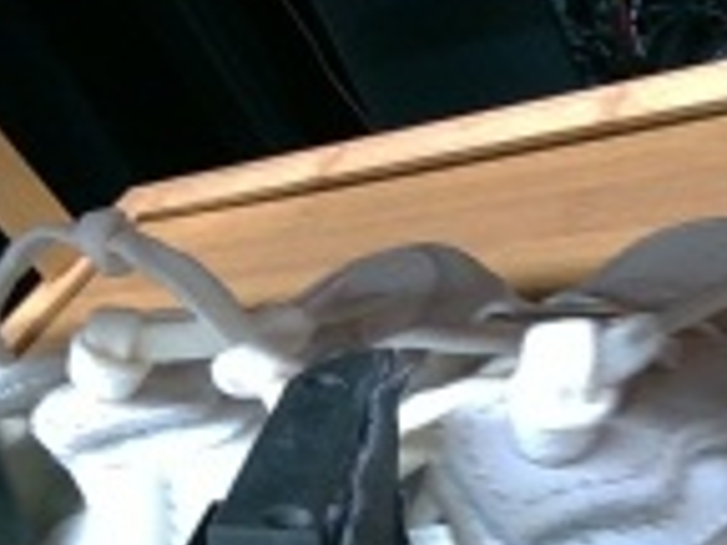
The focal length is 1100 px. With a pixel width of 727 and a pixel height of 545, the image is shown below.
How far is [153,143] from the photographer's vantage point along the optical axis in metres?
1.645

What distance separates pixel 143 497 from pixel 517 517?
0.058 metres

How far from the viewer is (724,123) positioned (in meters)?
0.269

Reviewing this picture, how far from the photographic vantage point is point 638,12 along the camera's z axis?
80.48 inches

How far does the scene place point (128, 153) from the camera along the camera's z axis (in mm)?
1627

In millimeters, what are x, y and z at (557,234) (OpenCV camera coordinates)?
(48, -9, 268)

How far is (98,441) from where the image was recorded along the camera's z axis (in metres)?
0.141

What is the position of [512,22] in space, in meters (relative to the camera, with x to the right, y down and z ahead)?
(0.238, -0.390, 1.745)

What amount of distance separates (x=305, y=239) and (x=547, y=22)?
1.510 m

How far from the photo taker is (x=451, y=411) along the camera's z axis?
0.100 meters

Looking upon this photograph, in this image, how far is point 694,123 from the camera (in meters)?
0.276

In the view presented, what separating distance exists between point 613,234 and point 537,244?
0.067 feet

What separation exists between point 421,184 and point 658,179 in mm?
81

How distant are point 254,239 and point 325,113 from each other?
136.2 cm

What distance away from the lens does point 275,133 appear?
1.639 meters

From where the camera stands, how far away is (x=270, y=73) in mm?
1623

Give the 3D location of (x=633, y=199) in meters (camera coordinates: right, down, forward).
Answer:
(0.066, -0.018, 0.264)
